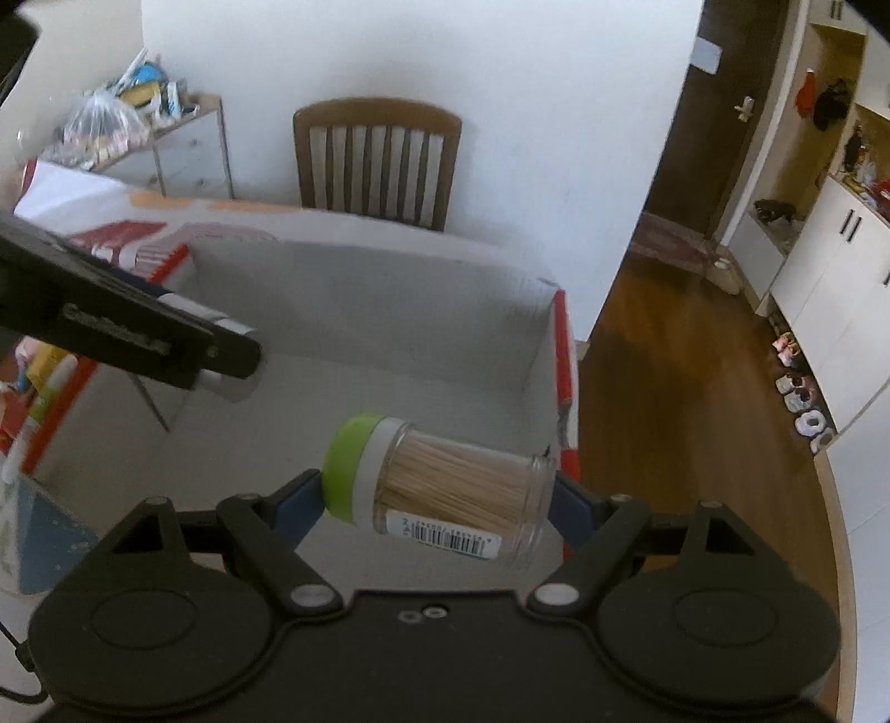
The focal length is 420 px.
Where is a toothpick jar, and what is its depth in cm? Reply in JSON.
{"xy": [445, 484], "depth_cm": 11.5}
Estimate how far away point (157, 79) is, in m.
0.796
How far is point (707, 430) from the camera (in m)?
1.326
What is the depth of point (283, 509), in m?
0.098
